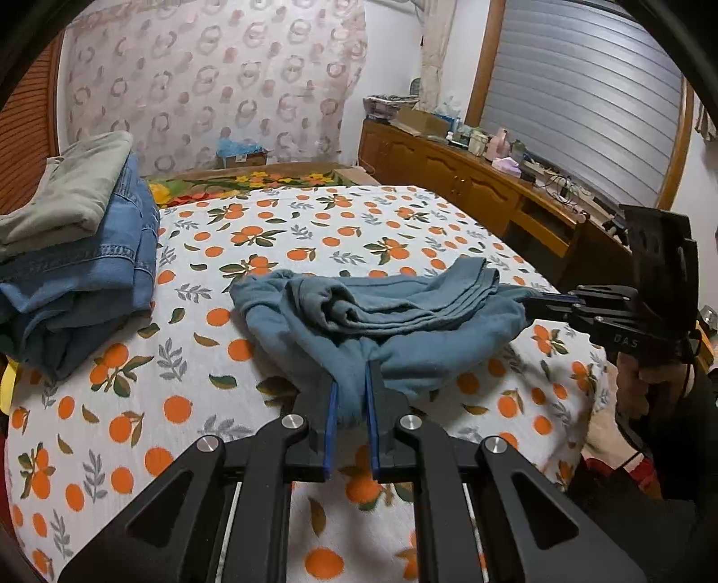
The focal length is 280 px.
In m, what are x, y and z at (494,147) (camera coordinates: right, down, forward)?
(0.880, -0.958, 1.364)

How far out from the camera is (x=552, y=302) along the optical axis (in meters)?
0.168

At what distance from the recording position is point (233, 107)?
58.11 inches

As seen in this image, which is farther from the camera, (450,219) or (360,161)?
(360,161)

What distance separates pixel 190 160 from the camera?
1567 millimetres

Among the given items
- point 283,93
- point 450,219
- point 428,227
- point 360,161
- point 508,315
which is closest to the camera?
point 508,315

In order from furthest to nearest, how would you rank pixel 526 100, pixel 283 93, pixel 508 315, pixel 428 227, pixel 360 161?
pixel 360 161 → pixel 283 93 → pixel 526 100 → pixel 428 227 → pixel 508 315

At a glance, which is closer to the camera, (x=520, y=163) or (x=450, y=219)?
(x=450, y=219)

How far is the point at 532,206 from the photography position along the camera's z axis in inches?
45.18

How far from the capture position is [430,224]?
0.410 meters

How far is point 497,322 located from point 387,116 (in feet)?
7.319

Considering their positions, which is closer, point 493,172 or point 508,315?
point 508,315

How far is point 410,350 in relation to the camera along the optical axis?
0.129 meters

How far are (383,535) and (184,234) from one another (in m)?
0.354

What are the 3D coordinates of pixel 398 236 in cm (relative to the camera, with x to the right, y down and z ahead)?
(6.2, -8.8, 36.1)

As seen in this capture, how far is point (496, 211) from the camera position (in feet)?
4.175

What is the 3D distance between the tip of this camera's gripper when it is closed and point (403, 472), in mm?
69

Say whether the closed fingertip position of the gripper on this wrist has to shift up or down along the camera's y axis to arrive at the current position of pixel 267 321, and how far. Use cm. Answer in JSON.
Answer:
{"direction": "up", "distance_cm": 2.3}

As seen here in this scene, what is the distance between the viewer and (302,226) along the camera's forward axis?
339 mm

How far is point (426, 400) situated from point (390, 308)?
8.4 centimetres

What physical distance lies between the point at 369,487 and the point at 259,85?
7.256 ft

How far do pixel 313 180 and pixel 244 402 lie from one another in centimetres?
126.8

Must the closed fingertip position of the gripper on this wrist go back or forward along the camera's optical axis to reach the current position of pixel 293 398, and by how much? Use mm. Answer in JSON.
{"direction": "forward", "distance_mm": 44}

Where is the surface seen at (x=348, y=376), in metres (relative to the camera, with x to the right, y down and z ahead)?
(-0.001, 0.029, 0.107)

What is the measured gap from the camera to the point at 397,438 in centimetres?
7.4

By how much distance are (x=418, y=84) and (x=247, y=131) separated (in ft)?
4.734

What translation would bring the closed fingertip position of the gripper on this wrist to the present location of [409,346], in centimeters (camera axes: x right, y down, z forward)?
(2.8, -1.4, 0.1)
